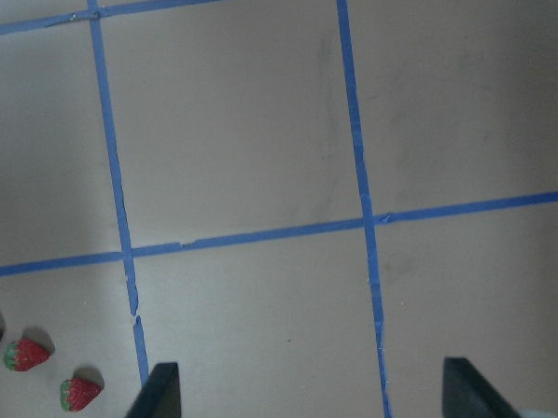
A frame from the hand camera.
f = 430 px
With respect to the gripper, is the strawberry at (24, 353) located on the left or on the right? Left
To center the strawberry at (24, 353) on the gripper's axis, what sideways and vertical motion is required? 26.0 centimetres to the left and 10.5 centimetres down
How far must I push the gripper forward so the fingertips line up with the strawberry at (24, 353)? About 24.9 centimetres
